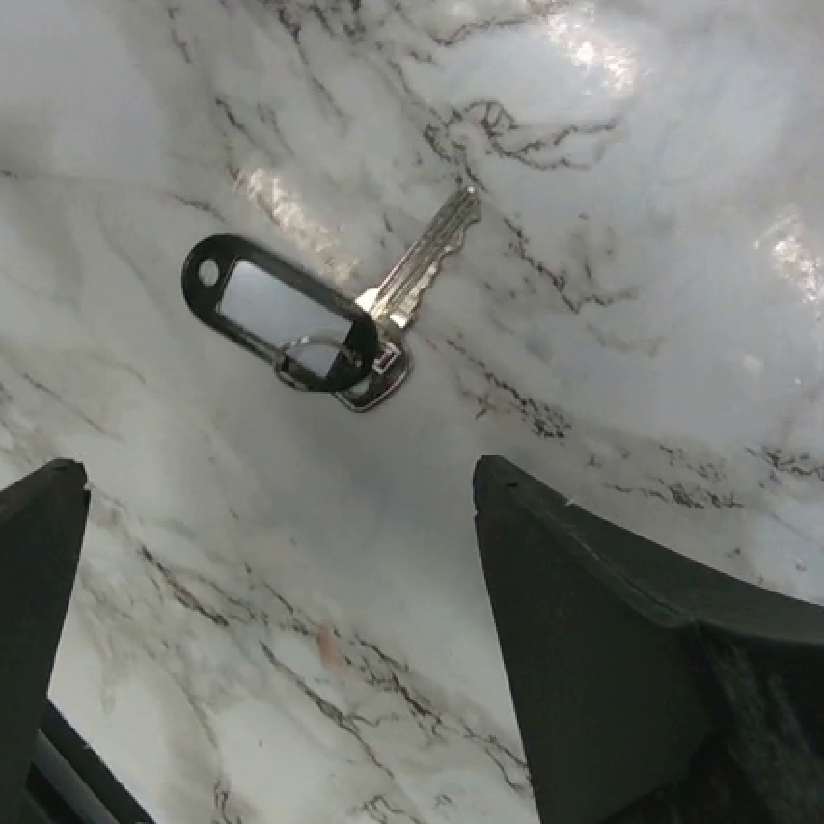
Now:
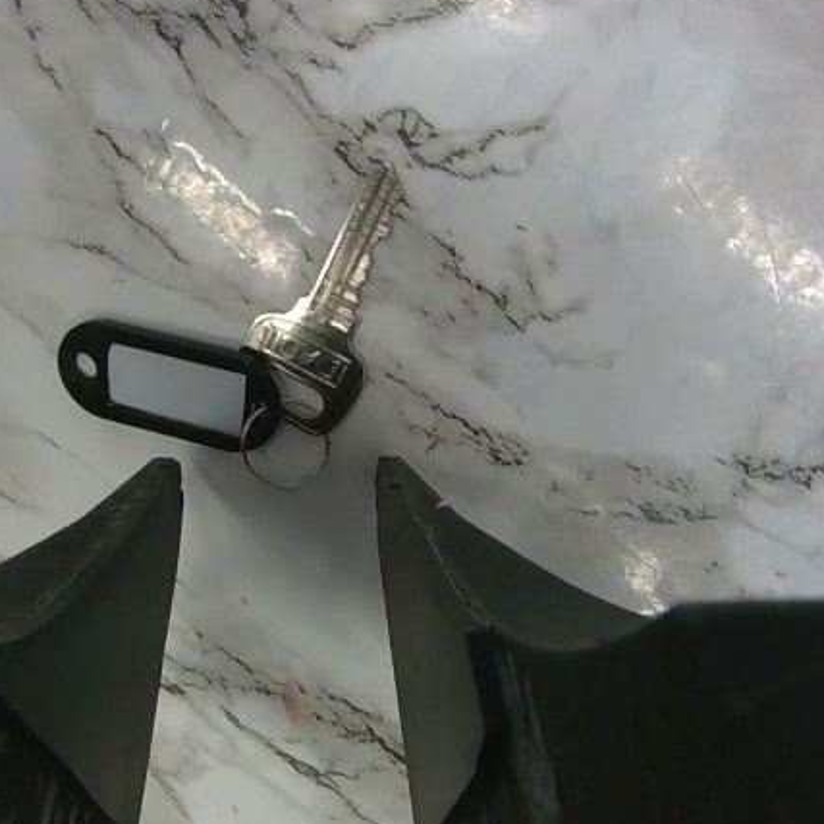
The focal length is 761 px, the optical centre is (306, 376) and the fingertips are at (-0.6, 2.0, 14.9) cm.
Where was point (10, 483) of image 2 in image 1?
[97, 411]
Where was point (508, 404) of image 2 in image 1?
[556, 379]
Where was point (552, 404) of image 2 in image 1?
[597, 382]
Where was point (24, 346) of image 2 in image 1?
[127, 287]
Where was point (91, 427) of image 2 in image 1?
[179, 362]
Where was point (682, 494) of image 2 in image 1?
[711, 480]
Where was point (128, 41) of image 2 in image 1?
[253, 25]
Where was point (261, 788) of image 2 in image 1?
[287, 724]
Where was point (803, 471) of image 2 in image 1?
out of view
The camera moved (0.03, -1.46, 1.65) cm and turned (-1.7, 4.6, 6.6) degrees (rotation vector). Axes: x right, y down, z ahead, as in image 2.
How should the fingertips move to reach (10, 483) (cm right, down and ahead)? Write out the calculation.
In image 1: (97, 411)
Lens distortion: small
Without the rotation = (97, 411) rotated by (1.7, -4.6, -6.6) degrees = (34, 417)
Disparity in y = 417 - 483 = -66 px
Pixels from centre = 417 - 376 = 41 px
Depth = (focal length · move down - pixels from centre · move ahead) / disparity = (761 · (-1.46) - 41 · 1.65) / (-66) = (-1111.06 - 67.65) / (-66) = -1178.71 / (-66) = 17.9 cm
Right of the camera = (x - centre x) · depth / focal length = (10 - 306) · 17.9 / 761 = -7.0 cm
Down from the camera = (y - centre y) · depth / focal length = (483 - 376) · 17.9 / 761 = 2.5 cm
From the fingertips = (right, down, depth) - fingertips = (-7.0, 2.5, 17.9) - (-0.6, 2.0, 14.9) = (-6.4, 0.5, 3.0) cm
Would the fingertips close on that exact spot? no
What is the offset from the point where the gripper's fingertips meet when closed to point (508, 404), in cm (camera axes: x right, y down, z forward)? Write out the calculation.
In image 1: (556, 379)
Lens distortion: small
Without the rotation = (556, 379) rotated by (1.7, -4.6, -6.6) degrees = (488, 332)
Disparity in y = 332 - 404 = -72 px
Pixels from centre = 332 - 376 = -44 px
Depth = (focal length · move down - pixels from centre · move ahead) / disparity = (761 · (-1.46) - (-44) · 1.65) / (-72) = (-1111.06 - (-72.6)) / (-72) = -1038.46 / (-72) = 14.4 cm
Right of the camera = (x - centre x) · depth / focal length = (508 - 306) · 14.4 / 761 = 3.8 cm
Down from the camera = (y - centre y) · depth / focal length = (404 - 376) · 14.4 / 761 = 0.5 cm
From the fingertips = (right, down, depth) - fingertips = (3.8, 0.5, 14.4) - (-0.6, 2.0, 14.9) = (4.4, -1.5, -0.5) cm
Would the fingertips close on that exact spot? maybe
